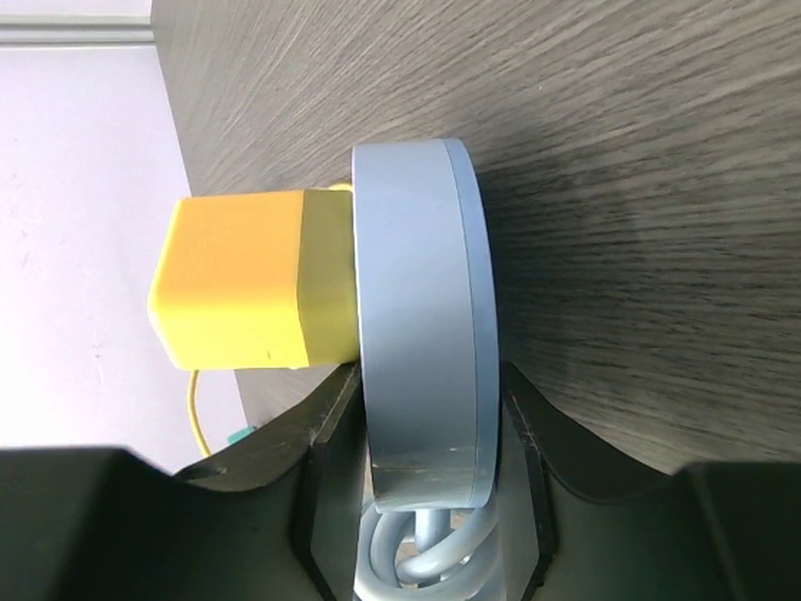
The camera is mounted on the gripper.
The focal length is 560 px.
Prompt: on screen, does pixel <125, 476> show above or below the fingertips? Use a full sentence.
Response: Pixel <125, 476> appears below the fingertips in the picture.

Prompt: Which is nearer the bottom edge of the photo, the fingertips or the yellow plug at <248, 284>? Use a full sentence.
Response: The fingertips are closer to the bottom edge than the yellow plug at <248, 284>.

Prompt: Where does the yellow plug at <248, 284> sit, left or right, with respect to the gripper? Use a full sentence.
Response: In the photo, the yellow plug at <248, 284> is found to the left of the gripper.

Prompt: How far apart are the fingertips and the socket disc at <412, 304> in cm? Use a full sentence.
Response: Measured at the fingertips, my distance to the socket disc at <412, 304> is 4.2 cm.

